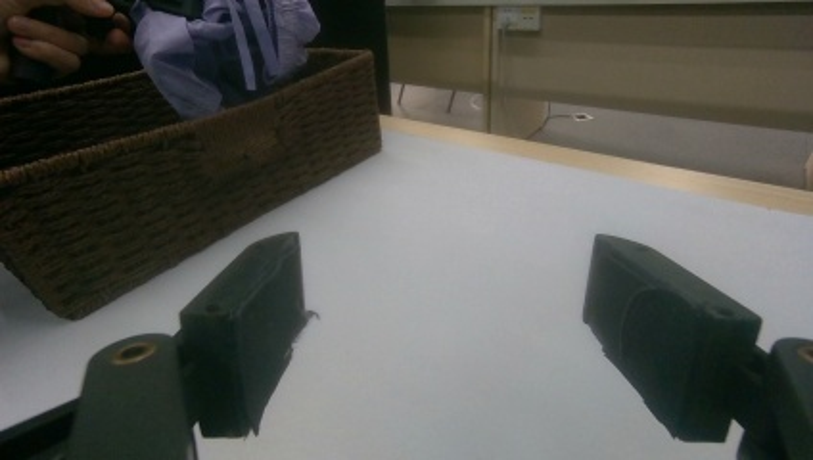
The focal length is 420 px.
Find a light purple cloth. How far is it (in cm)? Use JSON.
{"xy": [215, 58], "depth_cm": 38.2}
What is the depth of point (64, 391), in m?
0.267
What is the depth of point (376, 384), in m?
0.254
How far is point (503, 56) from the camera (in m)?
1.794
